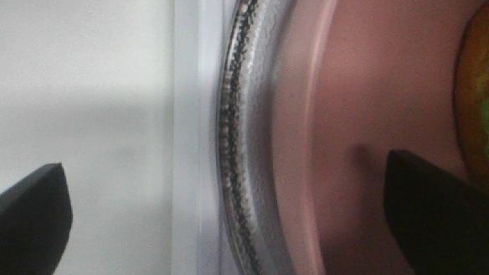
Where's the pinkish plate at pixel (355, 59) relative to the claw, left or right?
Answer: Right
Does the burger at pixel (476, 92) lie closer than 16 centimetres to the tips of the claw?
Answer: Yes
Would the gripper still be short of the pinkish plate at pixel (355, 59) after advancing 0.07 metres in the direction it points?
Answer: No
